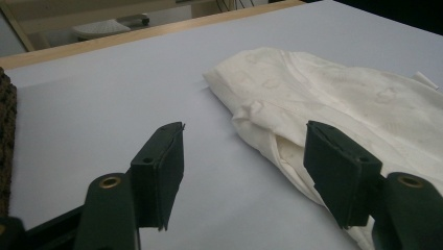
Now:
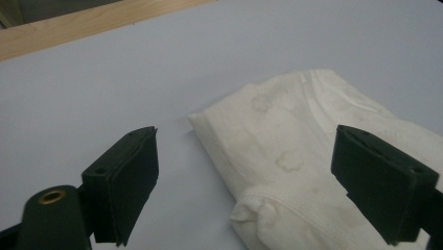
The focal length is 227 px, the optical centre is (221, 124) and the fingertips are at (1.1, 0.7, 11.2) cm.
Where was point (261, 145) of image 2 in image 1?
[252, 77]
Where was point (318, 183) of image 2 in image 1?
[290, 92]
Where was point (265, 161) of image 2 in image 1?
[255, 85]
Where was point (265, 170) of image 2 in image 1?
[255, 89]
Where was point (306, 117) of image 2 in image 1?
[284, 71]
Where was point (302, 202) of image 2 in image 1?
[279, 100]
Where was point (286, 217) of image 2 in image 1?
[268, 106]
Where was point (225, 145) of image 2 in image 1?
[228, 81]
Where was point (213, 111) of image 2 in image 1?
[220, 65]
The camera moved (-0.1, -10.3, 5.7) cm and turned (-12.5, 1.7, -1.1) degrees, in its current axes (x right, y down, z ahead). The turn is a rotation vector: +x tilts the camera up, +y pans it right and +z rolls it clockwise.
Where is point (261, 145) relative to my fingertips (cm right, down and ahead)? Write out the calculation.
Same point in image 1: (252, 77)
Lens distortion: small
Corrected for the turn = (252, 77) rotated by (12.5, -1.7, 1.1) degrees = (249, 23)
Shift in y = 23 - 145 = -122 px
Pixels from centre = 23 - 124 = -101 px
Depth = (focal length × move down - pixels from centre × move ahead) / shift = (227 × (-10.3) - (-101) × 5.7) / (-122) = (-2338.1 - (-575.7)) / (-122) = -1762.4 / (-122) = 14.4 cm
Right of the camera = (x - centre x) × depth / focal length = (261 - 221) × 14.4 / 227 = 2.5 cm
Down from the camera = (y - centre y) × depth / focal length = (145 - 124) × 14.4 / 227 = 1.3 cm
From the fingertips = (right, down, depth) - fingertips = (2.5, 1.3, 14.4) - (1.1, 0.7, 11.2) = (1.4, 0.6, 3.2) cm
Is that point where the fingertips would close? no
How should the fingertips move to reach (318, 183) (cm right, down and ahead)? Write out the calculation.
Same point in image 1: (290, 92)
Lens distortion: small
Corrected for the turn = (290, 92) rotated by (12.5, -1.7, 1.1) degrees = (287, 41)
Shift in y = 41 - 183 = -142 px
Pixels from centre = 41 - 124 = -83 px
Depth = (focal length × move down - pixels from centre × move ahead) / shift = (227 × (-10.3) - (-83) × 5.7) / (-142) = (-2338.1 - (-473.1)) / (-142) = -1865 / (-142) = 13.1 cm
Right of the camera = (x - centre x) × depth / focal length = (318 - 221) × 13.1 / 227 = 5.6 cm
Down from the camera = (y - centre y) × depth / focal length = (183 - 124) × 13.1 / 227 = 3.4 cm
From the fingertips = (right, down, depth) - fingertips = (5.6, 3.4, 13.1) - (1.1, 0.7, 11.2) = (4.5, 2.7, 1.9) cm
Is that point where the fingertips would close? no
